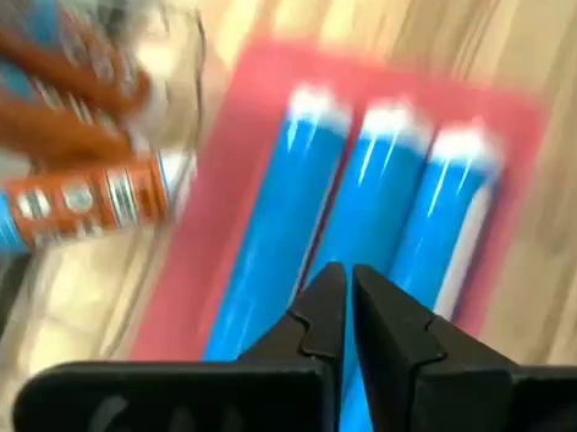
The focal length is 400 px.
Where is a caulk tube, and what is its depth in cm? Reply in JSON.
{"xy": [297, 182], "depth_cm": 24.5}
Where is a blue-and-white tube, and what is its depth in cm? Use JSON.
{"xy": [360, 241], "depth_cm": 23.4}
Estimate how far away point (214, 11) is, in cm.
32.3
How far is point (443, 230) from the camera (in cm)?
22.4
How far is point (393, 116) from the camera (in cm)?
24.3
